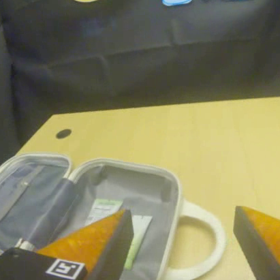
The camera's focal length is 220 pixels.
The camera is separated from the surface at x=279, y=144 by 418mm.
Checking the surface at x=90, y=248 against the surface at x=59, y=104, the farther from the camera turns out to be the surface at x=59, y=104.
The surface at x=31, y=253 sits 85mm from the camera.
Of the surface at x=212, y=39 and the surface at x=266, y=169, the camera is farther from the surface at x=212, y=39.
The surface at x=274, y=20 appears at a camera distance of 509mm.
